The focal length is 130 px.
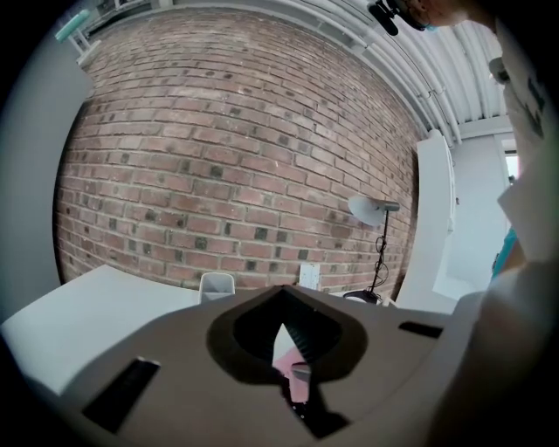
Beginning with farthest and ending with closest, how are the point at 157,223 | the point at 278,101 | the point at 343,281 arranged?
the point at 343,281 > the point at 278,101 > the point at 157,223

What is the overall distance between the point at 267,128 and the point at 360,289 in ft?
3.09

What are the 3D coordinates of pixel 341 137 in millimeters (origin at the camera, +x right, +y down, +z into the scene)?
(292, -402, 533)

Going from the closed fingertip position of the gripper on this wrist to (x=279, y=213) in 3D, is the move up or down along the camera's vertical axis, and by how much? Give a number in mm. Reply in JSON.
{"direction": "up", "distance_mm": 82}

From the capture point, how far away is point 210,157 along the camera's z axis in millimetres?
376

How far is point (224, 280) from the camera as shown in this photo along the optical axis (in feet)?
1.24

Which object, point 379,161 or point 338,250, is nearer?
point 338,250

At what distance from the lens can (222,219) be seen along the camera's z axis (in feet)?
1.34

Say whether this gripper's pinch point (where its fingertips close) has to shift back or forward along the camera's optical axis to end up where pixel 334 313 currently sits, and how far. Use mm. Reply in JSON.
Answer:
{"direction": "back", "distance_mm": 52}

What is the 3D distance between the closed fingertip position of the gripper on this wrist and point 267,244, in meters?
0.36

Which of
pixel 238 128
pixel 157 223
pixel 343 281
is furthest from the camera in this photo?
pixel 343 281

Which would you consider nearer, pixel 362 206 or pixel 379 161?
pixel 362 206

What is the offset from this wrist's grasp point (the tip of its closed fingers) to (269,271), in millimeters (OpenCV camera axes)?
(-50, 132, 363)

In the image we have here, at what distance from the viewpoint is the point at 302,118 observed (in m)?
0.46

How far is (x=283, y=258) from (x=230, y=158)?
404 millimetres

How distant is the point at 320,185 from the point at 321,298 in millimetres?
495

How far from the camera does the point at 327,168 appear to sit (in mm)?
519

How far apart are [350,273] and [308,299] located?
0.68m

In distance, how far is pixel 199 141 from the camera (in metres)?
0.36

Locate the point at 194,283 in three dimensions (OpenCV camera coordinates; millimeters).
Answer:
(-301, 216, 387)

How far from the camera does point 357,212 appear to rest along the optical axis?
501 millimetres

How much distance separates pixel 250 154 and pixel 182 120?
0.926 ft

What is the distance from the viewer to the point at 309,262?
0.53 metres

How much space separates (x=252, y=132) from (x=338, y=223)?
507mm

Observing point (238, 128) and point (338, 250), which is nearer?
point (238, 128)

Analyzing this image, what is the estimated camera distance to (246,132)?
40.3cm

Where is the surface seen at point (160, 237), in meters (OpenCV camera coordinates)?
(-0.395, 0.054, 0.342)
